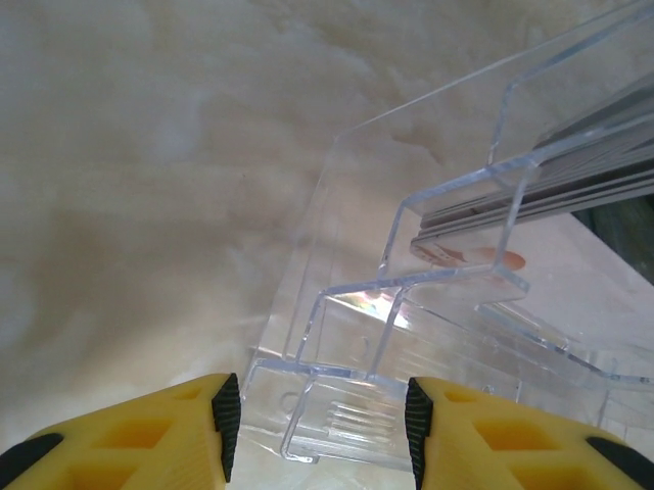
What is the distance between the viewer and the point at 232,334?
121 mm

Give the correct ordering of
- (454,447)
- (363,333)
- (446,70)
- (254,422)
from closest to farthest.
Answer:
1. (454,447)
2. (254,422)
3. (363,333)
4. (446,70)

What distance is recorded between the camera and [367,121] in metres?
0.15

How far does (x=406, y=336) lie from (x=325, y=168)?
7.2cm

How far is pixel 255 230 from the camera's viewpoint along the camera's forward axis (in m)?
0.12

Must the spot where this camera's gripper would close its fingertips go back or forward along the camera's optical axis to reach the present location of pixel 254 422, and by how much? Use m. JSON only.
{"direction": "forward", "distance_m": 0.031}

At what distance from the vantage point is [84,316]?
0.331 ft

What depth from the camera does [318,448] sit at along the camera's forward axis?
13.6cm

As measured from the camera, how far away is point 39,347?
0.315ft

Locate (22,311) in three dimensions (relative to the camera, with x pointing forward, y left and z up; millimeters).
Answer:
(94, 71, -15)

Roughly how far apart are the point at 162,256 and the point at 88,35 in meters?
0.06

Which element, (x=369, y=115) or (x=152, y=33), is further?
(x=369, y=115)

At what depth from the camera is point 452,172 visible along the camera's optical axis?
0.563 ft

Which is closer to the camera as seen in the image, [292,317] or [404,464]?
[292,317]

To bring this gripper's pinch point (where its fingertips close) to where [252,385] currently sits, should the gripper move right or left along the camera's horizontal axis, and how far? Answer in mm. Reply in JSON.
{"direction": "left", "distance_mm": 22}

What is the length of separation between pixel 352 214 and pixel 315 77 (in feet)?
0.16

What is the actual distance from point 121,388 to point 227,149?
73 mm

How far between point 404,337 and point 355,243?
0.04 meters

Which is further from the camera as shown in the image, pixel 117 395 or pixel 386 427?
pixel 386 427

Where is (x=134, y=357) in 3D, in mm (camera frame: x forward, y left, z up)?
(107, 50, -29)

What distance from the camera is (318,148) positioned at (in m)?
0.14

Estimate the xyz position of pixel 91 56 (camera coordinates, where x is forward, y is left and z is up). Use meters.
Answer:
(0.102, 0.059, 0.049)

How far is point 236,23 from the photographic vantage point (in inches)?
4.81

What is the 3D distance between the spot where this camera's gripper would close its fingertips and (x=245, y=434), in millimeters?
44

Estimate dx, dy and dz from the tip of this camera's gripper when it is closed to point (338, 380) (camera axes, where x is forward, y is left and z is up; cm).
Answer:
(4.7, -0.6, -1.2)

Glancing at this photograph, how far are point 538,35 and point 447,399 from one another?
210 mm

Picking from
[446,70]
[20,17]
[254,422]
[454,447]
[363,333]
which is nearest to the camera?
[454,447]
